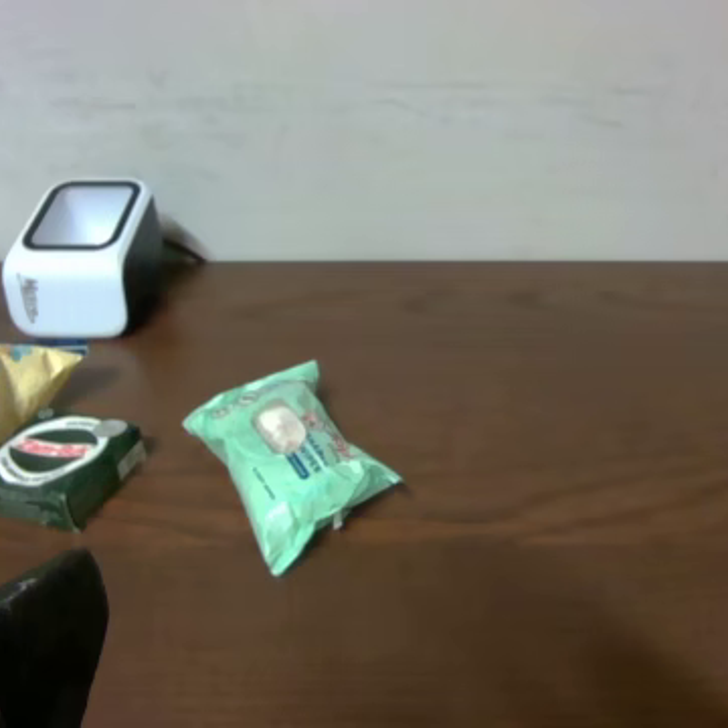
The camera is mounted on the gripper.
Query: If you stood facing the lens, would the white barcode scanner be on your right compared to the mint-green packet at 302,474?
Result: yes
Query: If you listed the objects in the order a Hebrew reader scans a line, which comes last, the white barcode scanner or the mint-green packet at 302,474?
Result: the white barcode scanner
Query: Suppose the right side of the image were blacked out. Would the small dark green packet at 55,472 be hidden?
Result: no
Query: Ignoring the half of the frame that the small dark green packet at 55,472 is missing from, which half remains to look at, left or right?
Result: left
